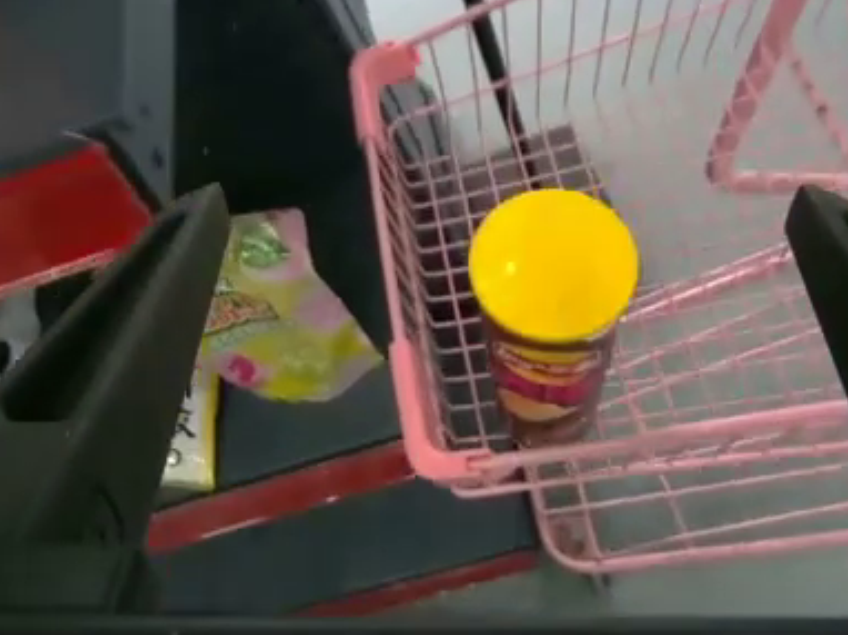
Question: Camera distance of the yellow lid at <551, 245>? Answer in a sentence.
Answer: From where the picture was taken, the yellow lid at <551, 245> is about 0.30 metres away.

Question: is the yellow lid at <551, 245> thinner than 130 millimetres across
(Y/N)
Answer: Y

